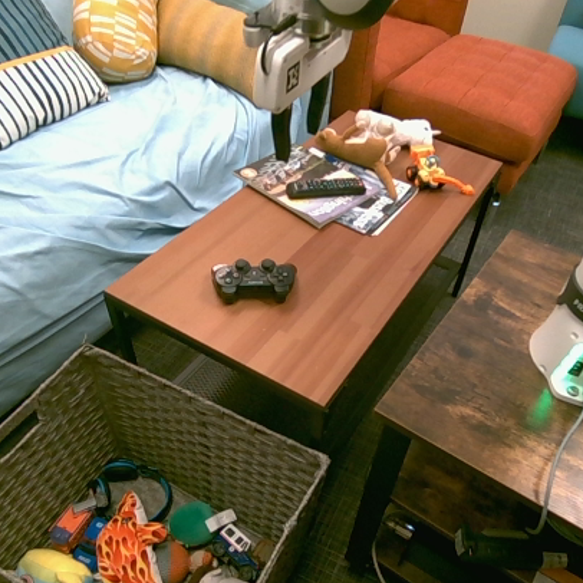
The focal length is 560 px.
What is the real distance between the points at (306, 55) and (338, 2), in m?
0.17
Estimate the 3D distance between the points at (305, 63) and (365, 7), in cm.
17.9
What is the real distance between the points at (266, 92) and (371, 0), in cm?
18.5
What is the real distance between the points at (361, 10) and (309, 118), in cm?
30.6
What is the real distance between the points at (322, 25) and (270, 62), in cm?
7.8
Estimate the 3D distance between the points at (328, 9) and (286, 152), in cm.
25.4
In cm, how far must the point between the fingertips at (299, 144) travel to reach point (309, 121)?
4.4
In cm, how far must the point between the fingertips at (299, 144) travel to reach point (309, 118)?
4.6
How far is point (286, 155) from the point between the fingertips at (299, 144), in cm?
4.9
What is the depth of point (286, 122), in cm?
74.1
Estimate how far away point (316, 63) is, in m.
0.73
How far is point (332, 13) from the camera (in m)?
0.55
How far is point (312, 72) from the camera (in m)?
0.73
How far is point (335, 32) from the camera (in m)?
0.74
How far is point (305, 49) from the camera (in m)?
0.69
